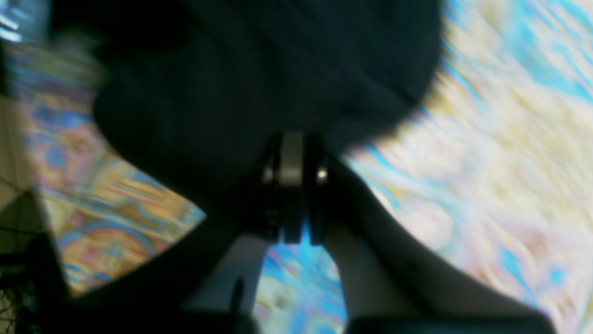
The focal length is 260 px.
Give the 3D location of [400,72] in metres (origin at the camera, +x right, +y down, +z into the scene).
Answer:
(0.077, -0.070, 0.191)

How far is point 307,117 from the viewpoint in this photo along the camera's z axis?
0.606ft

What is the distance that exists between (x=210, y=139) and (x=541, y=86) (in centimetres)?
23.8

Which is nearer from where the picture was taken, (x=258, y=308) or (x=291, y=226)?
(x=291, y=226)

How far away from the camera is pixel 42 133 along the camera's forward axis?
21.0cm

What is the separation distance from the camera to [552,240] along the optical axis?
0.166 metres

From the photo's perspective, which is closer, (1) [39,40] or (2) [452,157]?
(2) [452,157]

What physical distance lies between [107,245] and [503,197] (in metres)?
0.281

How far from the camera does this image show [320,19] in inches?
7.92

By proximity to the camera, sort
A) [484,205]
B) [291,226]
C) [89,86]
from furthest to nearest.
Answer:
[89,86], [484,205], [291,226]

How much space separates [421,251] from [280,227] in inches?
2.08

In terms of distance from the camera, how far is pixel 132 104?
0.204 meters

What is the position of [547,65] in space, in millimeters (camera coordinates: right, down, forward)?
(179, -72, 181)

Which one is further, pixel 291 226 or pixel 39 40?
pixel 39 40

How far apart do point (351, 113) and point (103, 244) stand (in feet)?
0.678

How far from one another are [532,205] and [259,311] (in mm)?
197

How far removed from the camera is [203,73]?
0.667 ft

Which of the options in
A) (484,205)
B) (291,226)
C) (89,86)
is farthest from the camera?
(89,86)

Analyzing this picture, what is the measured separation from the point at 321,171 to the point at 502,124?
0.163 metres

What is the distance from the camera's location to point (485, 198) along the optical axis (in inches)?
6.82

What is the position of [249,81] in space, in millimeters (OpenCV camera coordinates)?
(-34, -64, 193)

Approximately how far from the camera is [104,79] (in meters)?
0.212

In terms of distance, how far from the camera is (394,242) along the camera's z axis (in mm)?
62
